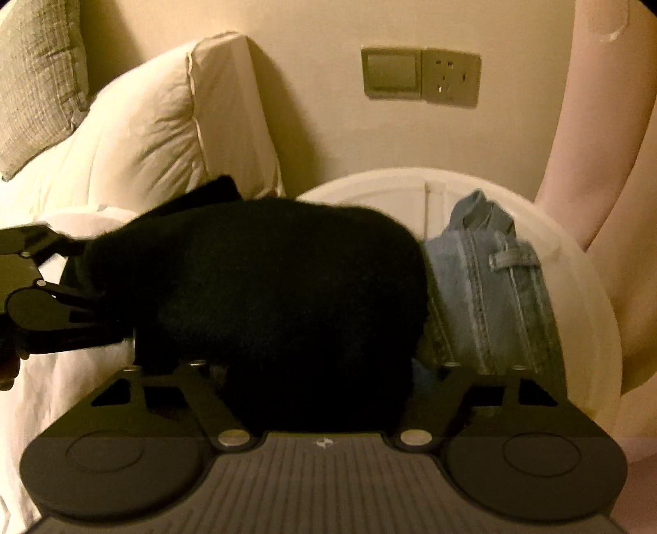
Prompt: Which sits further from the lens, the surface at x=85, y=195 or the surface at x=320, y=212?
Response: The surface at x=85, y=195.

Prompt: Distance from camera: which is greater, the surface at x=140, y=417 or the surface at x=298, y=90?
Response: The surface at x=298, y=90.

Prompt: Nearer to camera: the surface at x=278, y=343, or the surface at x=249, y=186?
Response: The surface at x=278, y=343.

Prompt: What distance separates the surface at x=442, y=132 from the camera? No need to be exact.
Response: ~45 cm.

Prompt: Using depth, how far is the surface at x=249, y=186 from the surface at x=320, y=212? No need to be exact.
Response: ~30 cm.

Prompt: how far apart the surface at x=85, y=195 and the surface at x=140, y=417
No need to be exact.
Response: ~46 cm.

